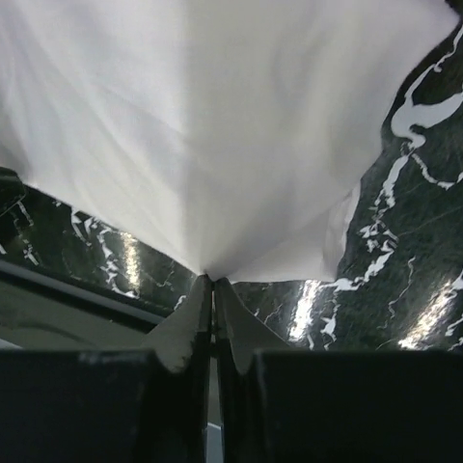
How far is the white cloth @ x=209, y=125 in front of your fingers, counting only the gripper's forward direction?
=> It's 6.2 centimeters.
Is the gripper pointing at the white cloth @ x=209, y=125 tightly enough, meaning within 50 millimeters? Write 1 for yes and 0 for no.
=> 1
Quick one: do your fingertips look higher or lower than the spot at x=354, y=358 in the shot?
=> The fingertips are higher in the shot.
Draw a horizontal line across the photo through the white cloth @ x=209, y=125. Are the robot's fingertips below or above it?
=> In the photo, the robot's fingertips are below the white cloth @ x=209, y=125.
